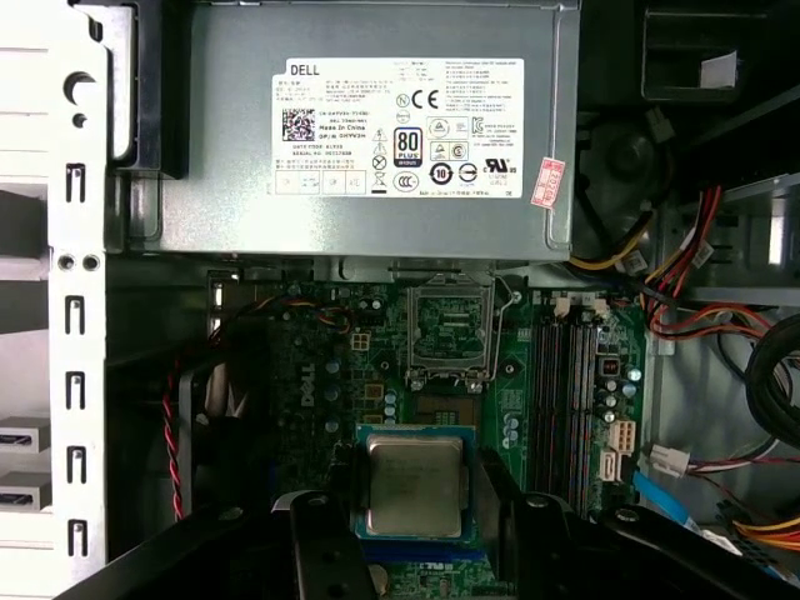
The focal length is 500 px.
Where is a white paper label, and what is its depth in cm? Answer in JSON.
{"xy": [396, 125], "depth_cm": 15.2}
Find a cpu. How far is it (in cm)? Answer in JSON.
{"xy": [413, 485], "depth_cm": 15.9}
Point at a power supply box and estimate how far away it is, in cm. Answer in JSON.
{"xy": [225, 125], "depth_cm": 15.3}
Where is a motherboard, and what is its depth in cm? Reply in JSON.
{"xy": [375, 376], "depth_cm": 29.8}
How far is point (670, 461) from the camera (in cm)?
29.4
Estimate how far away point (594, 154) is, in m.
0.299
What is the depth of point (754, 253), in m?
0.296
